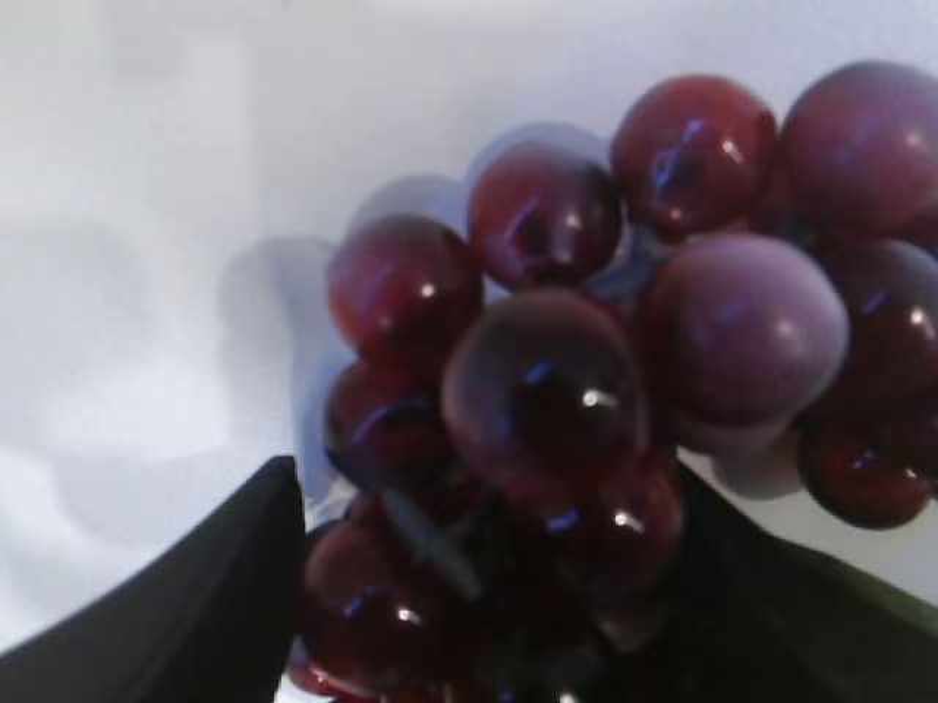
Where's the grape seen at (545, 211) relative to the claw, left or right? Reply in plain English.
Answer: Right!
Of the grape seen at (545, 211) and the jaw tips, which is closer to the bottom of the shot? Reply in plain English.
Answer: The jaw tips are nearer the bottom of the shot than the grape seen at (545, 211).
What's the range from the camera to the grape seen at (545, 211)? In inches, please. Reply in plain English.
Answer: It's about 4 inches away.
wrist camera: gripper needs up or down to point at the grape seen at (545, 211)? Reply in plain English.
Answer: Camera frame says up.
